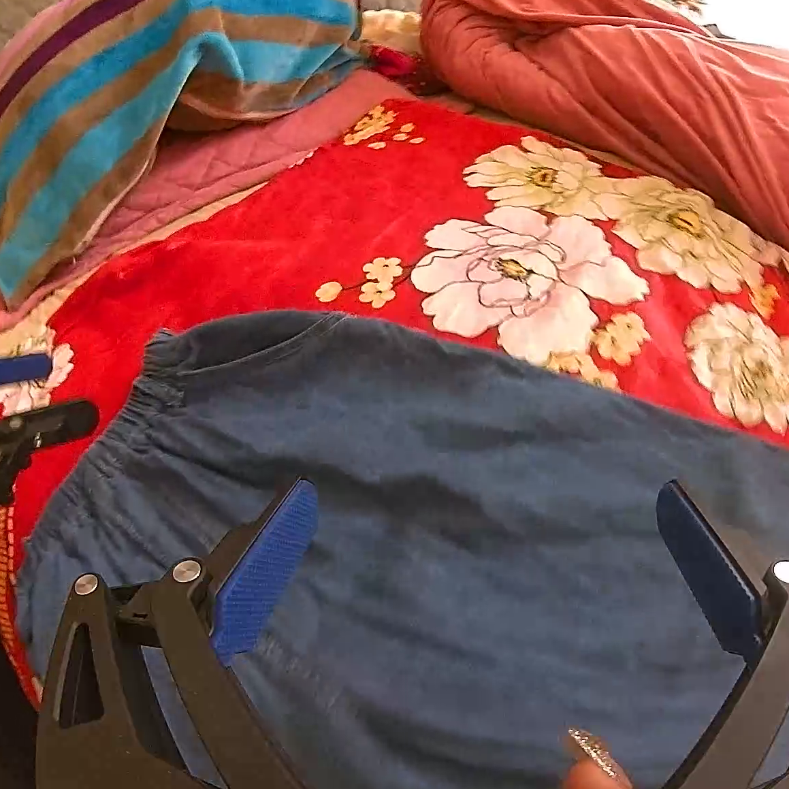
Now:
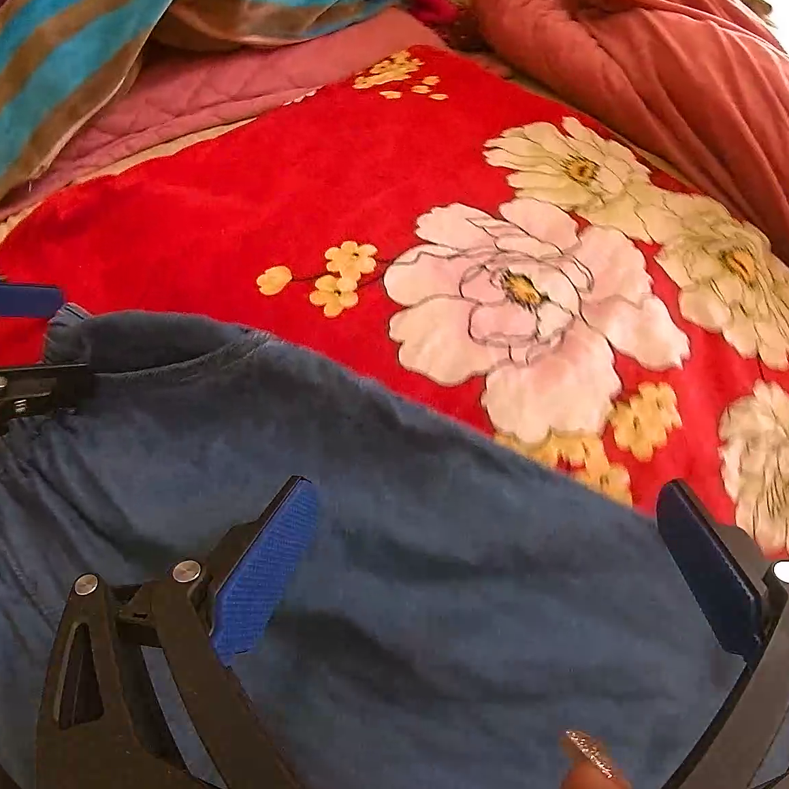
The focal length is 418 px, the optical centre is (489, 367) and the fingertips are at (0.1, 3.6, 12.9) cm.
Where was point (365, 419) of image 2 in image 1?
[422, 355]
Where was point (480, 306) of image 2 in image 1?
[484, 284]
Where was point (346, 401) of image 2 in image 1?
[407, 345]
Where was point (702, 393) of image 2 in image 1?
[665, 316]
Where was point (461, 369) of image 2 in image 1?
[479, 325]
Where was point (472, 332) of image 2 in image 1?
[482, 301]
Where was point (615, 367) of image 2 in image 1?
[591, 308]
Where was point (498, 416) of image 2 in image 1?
[511, 350]
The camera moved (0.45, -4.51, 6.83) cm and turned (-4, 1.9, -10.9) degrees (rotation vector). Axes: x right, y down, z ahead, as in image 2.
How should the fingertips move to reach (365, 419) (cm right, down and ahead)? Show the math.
Same point in image 1: (422, 355)
Lens distortion: small
Corrected for the turn = (422, 355) rotated by (4, -1.9, 10.9) degrees = (414, 312)
Parallax in y = 312 - 419 = -107 px
Pixels from centre = 312 - 367 = -55 px
Depth = (focal length * move down - pixels from centre * move ahead) / parallax = (418 * (-4.51) - (-55) * 6.83) / (-107) = (-1885.18 - (-375.65)) / (-107) = -1509.53 / (-107) = 14.1 cm
Right of the camera = (x - centre x) * depth / focal length = (365 - 489) * 14.1 / 418 = -4.2 cm
Down from the camera = (y - centre y) * depth / focal length = (419 - 367) * 14.1 / 418 = 1.8 cm
From the fingertips = (right, down, depth) - fingertips = (-4.2, 1.8, 14.1) - (0.1, 3.6, 12.9) = (-4.3, -1.8, 1.2) cm
Between the fingers? no
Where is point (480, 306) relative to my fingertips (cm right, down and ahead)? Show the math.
Same point in image 1: (484, 284)
Lens distortion: small
Corrected for the turn = (484, 284) rotated by (4, -1.9, 10.9) degrees = (489, 253)
Parallax in y = 253 - 306 = -53 px
Pixels from centre = 253 - 367 = -114 px
Depth = (focal length * move down - pixels from centre * move ahead) / parallax = (418 * (-4.51) - (-114) * 6.83) / (-53) = (-1885.18 - (-778.62)) / (-53) = -1106.56 / (-53) = 20.9 cm
Right of the camera = (x - centre x) * depth / focal length = (480 - 489) * 20.9 / 418 = -0.5 cm
Down from the camera = (y - centre y) * depth / focal length = (306 - 367) * 20.9 / 418 = -3.0 cm
From the fingertips = (right, down, depth) - fingertips = (-0.5, -3.0, 20.9) - (0.1, 3.6, 12.9) = (-0.6, -6.6, 8.0) cm
Between the fingers? no
